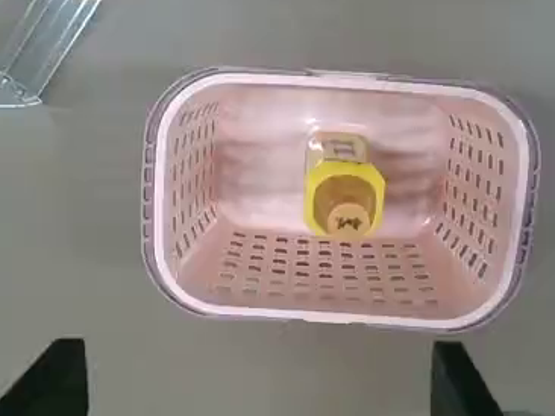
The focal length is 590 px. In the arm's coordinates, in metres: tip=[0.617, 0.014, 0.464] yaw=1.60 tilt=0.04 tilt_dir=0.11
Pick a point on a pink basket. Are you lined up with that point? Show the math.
Pink basket: at (232, 249)
Spot straight below the gripper: (292, 134)
Offset right in the image ≈ -0.058 m
Offset up in the image ≈ -0.106 m
Image right, in the arm's axes = (cos(yaw), sin(yaw)) = (cos(1.60), sin(1.60)) = (-0.029, 1.000)
Image up, in the arm's axes = (-sin(yaw), cos(yaw)) = (-1.000, -0.029)
Move = offset right * image right + offset up * image up = -0.058 * (-0.029, 1.000) + (-0.106) * (-1.000, -0.029) = (0.108, -0.055) m
Goal = tip + move = (0.617, 0.014) + (0.108, -0.055) = (0.725, -0.041) m
Distance to move = sqrt(0.108^2 + (-0.055)^2) = 0.121 m
Lined up (within 0.02 m)? 0.121 >= 0.02, so no
